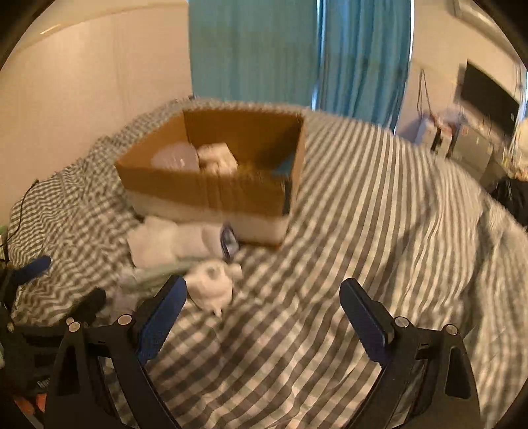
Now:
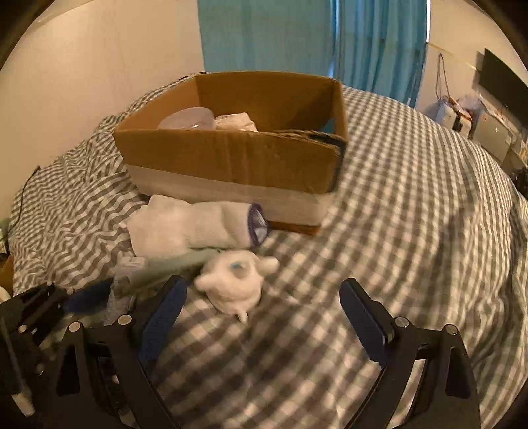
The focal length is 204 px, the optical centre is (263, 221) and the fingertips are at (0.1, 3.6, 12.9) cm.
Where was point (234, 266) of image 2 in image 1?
[209, 270]
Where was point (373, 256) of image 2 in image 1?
[326, 267]
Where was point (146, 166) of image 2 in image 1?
[141, 192]
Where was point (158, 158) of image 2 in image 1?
[153, 188]
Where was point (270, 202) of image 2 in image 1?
[238, 223]
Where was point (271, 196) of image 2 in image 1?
[238, 219]
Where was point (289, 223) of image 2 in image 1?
[256, 240]
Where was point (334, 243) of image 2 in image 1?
[292, 256]
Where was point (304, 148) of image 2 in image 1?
[260, 185]
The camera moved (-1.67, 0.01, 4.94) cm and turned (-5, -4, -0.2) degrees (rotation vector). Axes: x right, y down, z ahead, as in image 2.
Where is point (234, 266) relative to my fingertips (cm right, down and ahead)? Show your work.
Same point in image 1: (209, 270)
Lens distortion: too large to triangulate
Estimated depth ≈ 12.1 cm
Right of the camera = (x - centre x) · depth / focal length = (234 - 263) · 12.1 / 204 = -1.7 cm
Down from the camera = (y - centre y) · depth / focal length = (266 - 221) · 12.1 / 204 = 2.7 cm
From the fingertips = (right, down, depth) - fingertips = (-1.7, 2.7, 12.1) - (0.1, 3.6, 12.9) = (-1.8, -0.9, -0.8) cm
Is that point where the fingertips would close? maybe
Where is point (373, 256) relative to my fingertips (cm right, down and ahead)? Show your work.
Same point in image 1: (326, 267)
Lens distortion: too large to triangulate
Estimated depth ≈ 16.7 cm
Right of the camera ≈ 10.2 cm
Down from the camera ≈ 3.3 cm
From the fingertips = (right, down, depth) - fingertips = (10.2, 3.3, 16.7) - (0.1, 3.6, 12.9) = (10.1, -0.3, 3.8) cm
Is that point where the fingertips would close? no
